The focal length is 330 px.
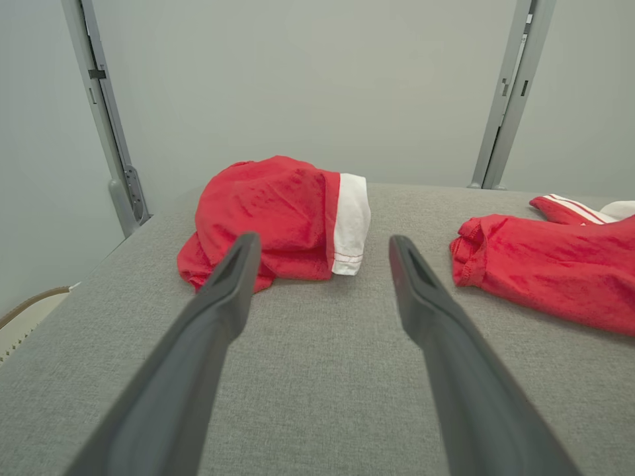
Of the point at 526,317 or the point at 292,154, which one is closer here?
the point at 526,317

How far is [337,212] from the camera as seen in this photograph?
0.896 feet

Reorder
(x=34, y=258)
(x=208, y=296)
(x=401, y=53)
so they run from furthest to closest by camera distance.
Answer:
(x=401, y=53) > (x=34, y=258) > (x=208, y=296)

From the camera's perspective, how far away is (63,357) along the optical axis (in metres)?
0.243

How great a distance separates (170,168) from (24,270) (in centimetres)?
44.4

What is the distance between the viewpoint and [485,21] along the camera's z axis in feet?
2.209

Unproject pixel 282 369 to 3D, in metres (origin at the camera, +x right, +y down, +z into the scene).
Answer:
(-0.025, 0.094, 0.234)

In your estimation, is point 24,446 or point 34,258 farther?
point 34,258

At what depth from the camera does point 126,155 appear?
2.931 ft

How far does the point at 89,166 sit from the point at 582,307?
88.2cm

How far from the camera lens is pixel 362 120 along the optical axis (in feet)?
2.635

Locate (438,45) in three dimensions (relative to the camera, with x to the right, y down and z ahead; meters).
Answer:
(0.272, -0.430, 0.704)

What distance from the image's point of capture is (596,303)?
0.247m

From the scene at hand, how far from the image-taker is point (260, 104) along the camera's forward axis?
801 mm

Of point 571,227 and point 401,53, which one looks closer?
point 571,227

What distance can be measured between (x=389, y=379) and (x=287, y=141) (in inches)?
28.39

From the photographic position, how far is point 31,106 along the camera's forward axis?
1.821 feet

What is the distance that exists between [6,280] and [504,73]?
1082 millimetres

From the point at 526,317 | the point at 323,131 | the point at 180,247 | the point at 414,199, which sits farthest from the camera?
the point at 323,131

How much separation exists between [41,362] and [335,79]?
2.448 ft

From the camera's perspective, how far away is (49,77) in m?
0.585

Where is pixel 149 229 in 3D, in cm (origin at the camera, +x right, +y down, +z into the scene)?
(-21.5, -1.1, 41.0)

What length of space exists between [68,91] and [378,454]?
821 millimetres
